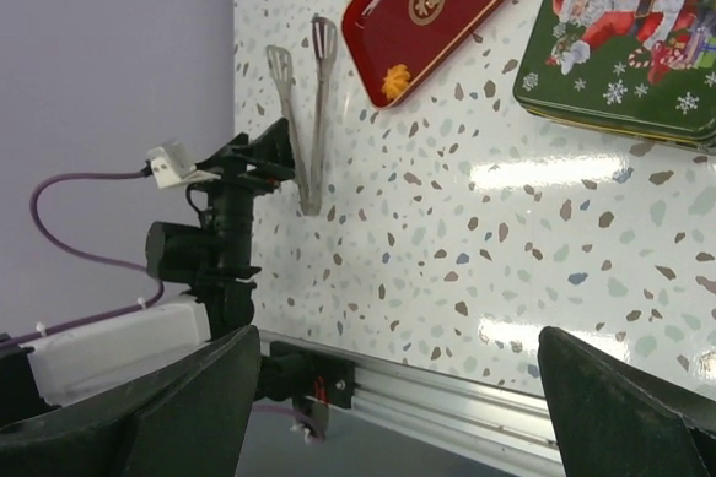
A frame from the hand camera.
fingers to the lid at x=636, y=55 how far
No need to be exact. Close to 13 inches.
